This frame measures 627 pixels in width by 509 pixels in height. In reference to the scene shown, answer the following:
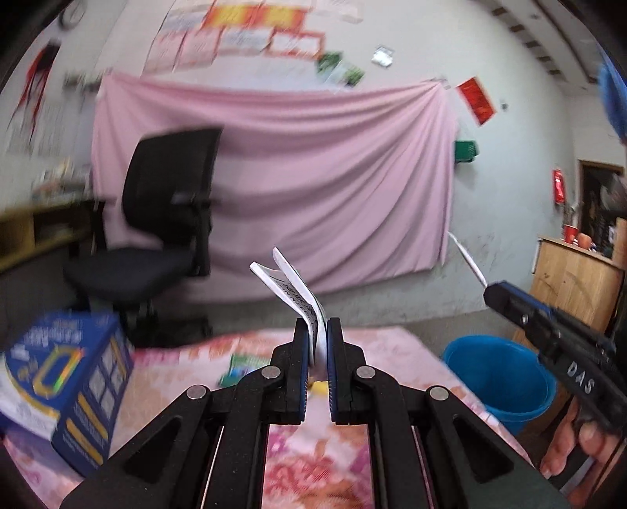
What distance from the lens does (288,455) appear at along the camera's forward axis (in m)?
0.151

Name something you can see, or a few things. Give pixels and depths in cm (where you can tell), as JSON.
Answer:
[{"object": "blue bin", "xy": [499, 386], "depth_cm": 39.9}, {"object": "pink cloth", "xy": [332, 188], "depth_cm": 105.2}, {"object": "blue box", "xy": [66, 387]}, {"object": "black office chair", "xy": [163, 219], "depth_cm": 80.2}, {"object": "flattened white carton", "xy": [294, 290]}, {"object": "worktop", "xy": [329, 462], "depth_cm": 14.7}]

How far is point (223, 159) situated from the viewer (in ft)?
3.021

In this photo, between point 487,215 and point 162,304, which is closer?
point 162,304

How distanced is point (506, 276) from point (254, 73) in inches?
91.29

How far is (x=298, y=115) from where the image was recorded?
915 mm

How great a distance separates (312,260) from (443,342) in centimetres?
90.3

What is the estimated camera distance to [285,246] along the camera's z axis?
107.1 centimetres

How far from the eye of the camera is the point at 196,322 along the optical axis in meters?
1.070

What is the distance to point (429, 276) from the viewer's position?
1374 millimetres

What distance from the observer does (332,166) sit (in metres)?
1.018

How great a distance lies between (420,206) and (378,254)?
35.1cm

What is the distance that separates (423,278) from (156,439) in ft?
4.933

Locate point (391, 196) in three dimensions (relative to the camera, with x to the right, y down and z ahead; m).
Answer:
(0.375, -0.330, 1.105)

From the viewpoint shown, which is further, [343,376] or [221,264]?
[221,264]

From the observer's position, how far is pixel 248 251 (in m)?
1.031

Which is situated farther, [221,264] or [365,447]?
[221,264]

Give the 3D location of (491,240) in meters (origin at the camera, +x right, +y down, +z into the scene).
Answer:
(1.319, -0.174, 1.441)
